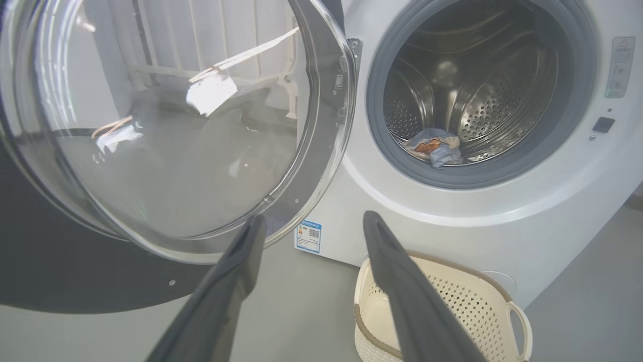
If I'm looking through this camera, how far away is pixel <560, 262>? A rough figure will do.
0.45 metres.
Which one is farther, camera-wise: pixel <372, 110> or pixel <315, 170>?
Pixel <372, 110> is more distant.
Looking at this photo, is pixel <343, 174> farther from the camera than pixel <360, 31>?
Yes
Is pixel <399, 212> more than 0.24 metres from where the picture was taken?
Yes
Would you say pixel <543, 191> lies more than 0.2 metres from where the camera is?
Yes
How far does pixel <360, 31> sit from pixel <399, 212>? A rough figure will do.
Close to 0.34 metres.
